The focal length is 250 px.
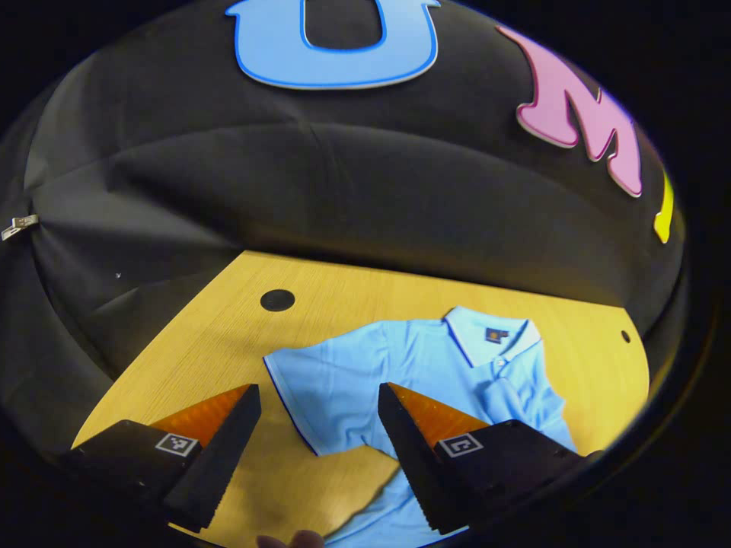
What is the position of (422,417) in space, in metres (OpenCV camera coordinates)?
(0.033, 0.083, 0.103)

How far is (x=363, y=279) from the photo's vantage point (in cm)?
41.0

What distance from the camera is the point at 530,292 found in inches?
16.02

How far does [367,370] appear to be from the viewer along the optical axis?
0.259 metres

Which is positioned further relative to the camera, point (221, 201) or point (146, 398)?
point (221, 201)

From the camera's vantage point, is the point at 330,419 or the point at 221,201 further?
the point at 221,201

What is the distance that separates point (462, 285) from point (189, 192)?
19.67 inches

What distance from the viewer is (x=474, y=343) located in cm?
30.9

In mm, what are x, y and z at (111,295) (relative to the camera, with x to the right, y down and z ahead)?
(-501, 47, 284)

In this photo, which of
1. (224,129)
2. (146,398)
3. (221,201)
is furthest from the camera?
(221,201)

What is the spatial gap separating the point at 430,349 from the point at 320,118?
0.344 m

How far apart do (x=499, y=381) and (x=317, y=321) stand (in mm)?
258

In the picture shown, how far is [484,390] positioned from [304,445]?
0.219 meters

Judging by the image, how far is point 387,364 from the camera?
270 millimetres

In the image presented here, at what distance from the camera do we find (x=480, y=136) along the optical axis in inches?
8.91

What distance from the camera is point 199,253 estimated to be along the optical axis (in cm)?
37.2

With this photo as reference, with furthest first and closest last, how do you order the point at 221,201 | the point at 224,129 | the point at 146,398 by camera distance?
1. the point at 221,201
2. the point at 224,129
3. the point at 146,398

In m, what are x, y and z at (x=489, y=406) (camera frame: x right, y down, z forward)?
(0.156, 0.170, 0.219)

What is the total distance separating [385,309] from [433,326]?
0.077 metres

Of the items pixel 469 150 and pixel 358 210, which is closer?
pixel 469 150

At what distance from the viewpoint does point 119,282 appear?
29.0cm

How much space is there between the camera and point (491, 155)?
0.244m

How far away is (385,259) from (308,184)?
176mm
